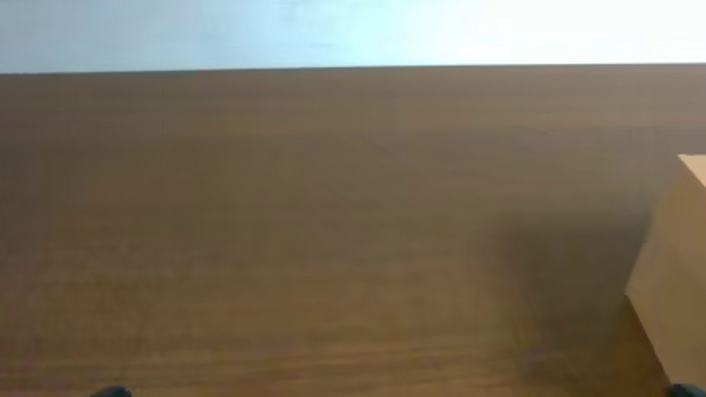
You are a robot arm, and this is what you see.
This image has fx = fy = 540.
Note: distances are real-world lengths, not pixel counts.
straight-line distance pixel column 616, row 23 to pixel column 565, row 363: 448mm.
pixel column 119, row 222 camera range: 401mm.
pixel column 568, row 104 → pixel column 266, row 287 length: 358mm.
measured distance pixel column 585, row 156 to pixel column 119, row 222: 371mm.
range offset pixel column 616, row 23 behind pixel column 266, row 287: 236mm.
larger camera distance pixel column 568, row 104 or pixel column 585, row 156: Pixel column 568, row 104.
